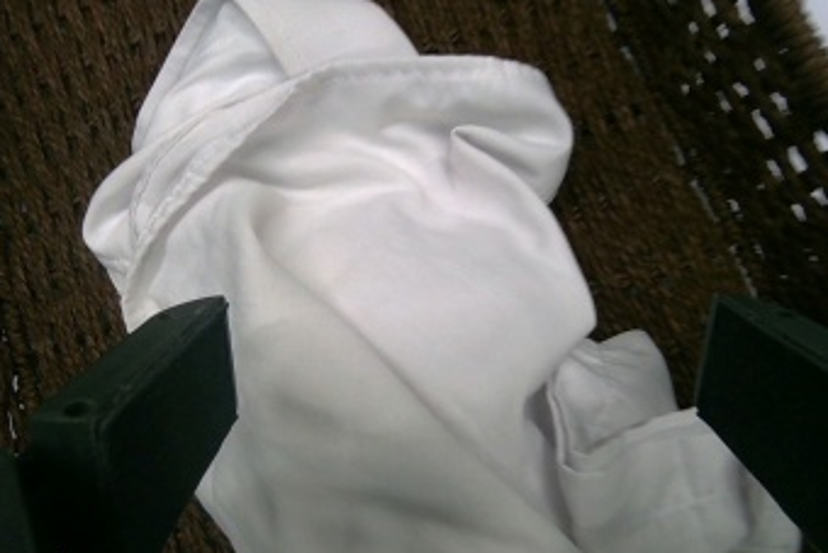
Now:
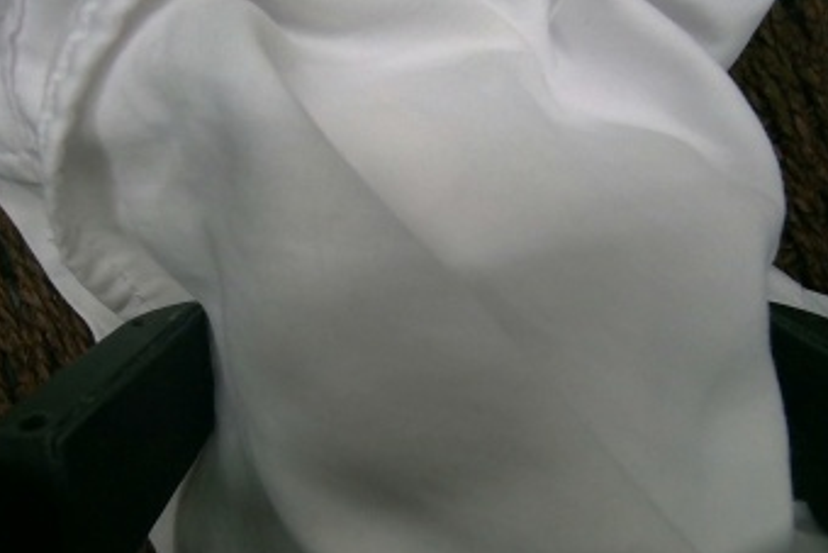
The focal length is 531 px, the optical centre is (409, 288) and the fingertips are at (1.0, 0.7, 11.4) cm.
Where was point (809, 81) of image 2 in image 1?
[628, 170]
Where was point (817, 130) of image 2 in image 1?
[637, 200]
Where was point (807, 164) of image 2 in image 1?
[630, 222]
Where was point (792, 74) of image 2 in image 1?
[619, 166]
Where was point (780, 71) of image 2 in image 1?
[610, 165]
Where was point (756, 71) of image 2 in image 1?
[594, 166]
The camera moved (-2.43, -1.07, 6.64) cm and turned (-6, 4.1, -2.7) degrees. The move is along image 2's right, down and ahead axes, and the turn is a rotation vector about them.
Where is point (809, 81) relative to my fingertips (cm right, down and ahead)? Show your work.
Same point in image 1: (628, 170)
Lens distortion: small
With the camera's turn undone = (628, 170) rotated by (6, -4.1, 2.7) degrees = (597, 124)
Parallax in x = 597 - 809 = -212 px
Pixels from centre = 597 - 409 = 188 px
Depth = (focal length * move right - pixels from centre * move ahead) / parallax = (531 * (-2.43) - 188 * 6.64) / (-212) = (-1290.33 - 1248.32) / (-212) = -2538.65 / (-212) = 12.0 cm
Right of the camera: about 9.2 cm
Down from the camera: about -4.7 cm
Offset = (right, down, depth) - fingertips = (9.2, -4.7, 12.0) - (1.0, 0.7, 11.4) = (8.2, -5.4, 0.6) cm
Would the fingertips close on that exact spot? no
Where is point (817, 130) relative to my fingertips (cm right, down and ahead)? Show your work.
Same point in image 1: (637, 200)
Lens distortion: small
With the camera's turn undone = (637, 200) rotated by (6, -4.1, 2.7) degrees = (603, 155)
Parallax in x = 603 - 817 = -214 px
Pixels from centre = 603 - 409 = 194 px
Depth = (focal length * move right - pixels from centre * move ahead) / parallax = (531 * (-2.43) - 194 * 6.64) / (-214) = (-1290.33 - 1288.16) / (-214) = -2578.49 / (-214) = 12.0 cm
Right of the camera = (x - centre x) * depth / focal length = (817 - 409) * 12.0 / 531 = 9.2 cm
Down from the camera = (y - centre y) * depth / focal length = (130 - 288) * 12.0 / 531 = -3.6 cm
Offset = (right, down, depth) - fingertips = (9.2, -3.6, 12.0) - (1.0, 0.7, 11.4) = (8.2, -4.3, 0.6) cm
Would the fingertips close on that exact spot? no
